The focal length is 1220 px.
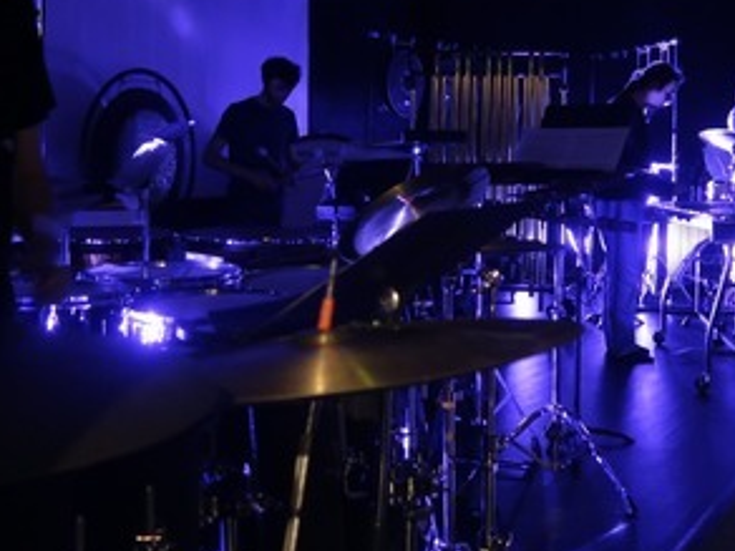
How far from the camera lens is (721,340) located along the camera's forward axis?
866cm

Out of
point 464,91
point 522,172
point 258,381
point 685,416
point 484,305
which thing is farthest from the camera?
point 464,91

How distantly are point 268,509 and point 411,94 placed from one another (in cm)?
818

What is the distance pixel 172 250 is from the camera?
474cm

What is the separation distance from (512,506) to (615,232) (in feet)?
9.19

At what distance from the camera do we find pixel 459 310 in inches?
199

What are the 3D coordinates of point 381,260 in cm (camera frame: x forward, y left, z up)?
(197, -2, 3)

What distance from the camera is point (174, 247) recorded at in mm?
4730

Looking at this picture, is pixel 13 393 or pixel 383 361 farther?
pixel 383 361

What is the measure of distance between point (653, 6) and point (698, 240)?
3507mm

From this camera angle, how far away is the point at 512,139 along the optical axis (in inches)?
416

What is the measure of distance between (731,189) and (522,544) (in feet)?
15.7

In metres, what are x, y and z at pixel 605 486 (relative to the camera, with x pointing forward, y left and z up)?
(5.13, -1.00, -0.88)

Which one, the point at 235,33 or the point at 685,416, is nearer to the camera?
the point at 685,416

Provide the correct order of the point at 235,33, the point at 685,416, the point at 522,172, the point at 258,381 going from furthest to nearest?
1. the point at 235,33
2. the point at 685,416
3. the point at 522,172
4. the point at 258,381

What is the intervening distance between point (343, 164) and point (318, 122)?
3.42m

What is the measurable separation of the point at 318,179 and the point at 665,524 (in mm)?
3186

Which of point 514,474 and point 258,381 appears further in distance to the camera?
point 514,474

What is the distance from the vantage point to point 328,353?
1838 mm

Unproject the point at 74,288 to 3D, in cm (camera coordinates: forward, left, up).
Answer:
(329, 77, -3)

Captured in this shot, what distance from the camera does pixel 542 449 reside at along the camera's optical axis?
18.2ft

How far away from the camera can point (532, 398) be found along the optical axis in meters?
6.75

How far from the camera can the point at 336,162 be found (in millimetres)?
5983
